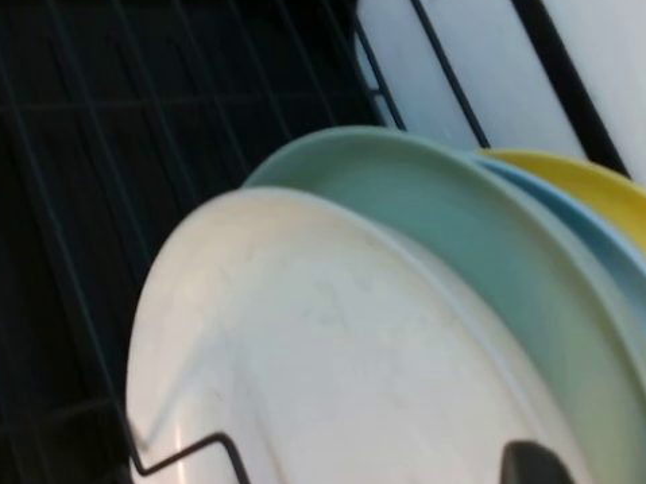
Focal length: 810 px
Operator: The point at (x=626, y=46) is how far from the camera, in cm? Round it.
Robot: Looks like 28 centimeters.
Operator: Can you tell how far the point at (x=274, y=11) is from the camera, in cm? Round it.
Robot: About 41 centimeters from the camera.
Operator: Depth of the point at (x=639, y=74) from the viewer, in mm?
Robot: 281 millimeters, roughly.
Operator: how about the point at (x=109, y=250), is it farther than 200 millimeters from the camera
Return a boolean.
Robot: true
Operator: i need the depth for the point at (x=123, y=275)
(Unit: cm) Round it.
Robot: It's about 33 centimeters away.
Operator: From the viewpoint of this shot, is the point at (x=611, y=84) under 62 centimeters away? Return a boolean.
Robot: true
